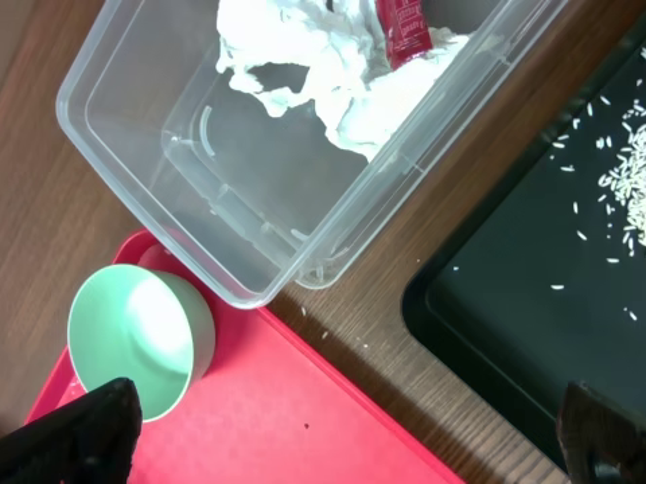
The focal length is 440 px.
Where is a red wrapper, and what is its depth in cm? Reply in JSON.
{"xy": [404, 22], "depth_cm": 25.5}
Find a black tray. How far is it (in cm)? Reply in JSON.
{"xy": [524, 336], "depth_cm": 28.0}
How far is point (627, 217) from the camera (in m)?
0.26
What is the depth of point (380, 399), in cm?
31.3
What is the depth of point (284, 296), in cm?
33.3
